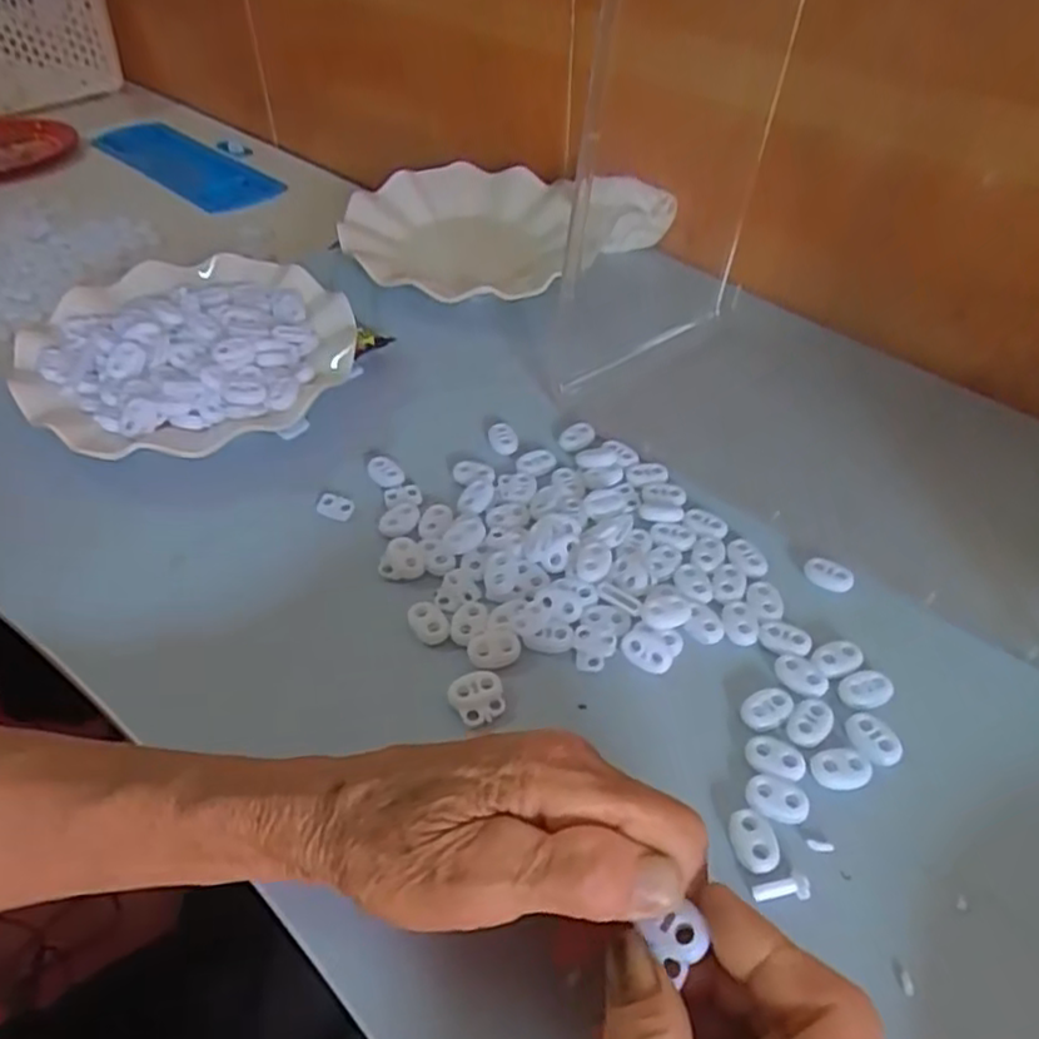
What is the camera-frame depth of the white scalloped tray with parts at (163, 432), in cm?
44.7
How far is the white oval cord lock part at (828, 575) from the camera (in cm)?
37.0
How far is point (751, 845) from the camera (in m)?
0.279
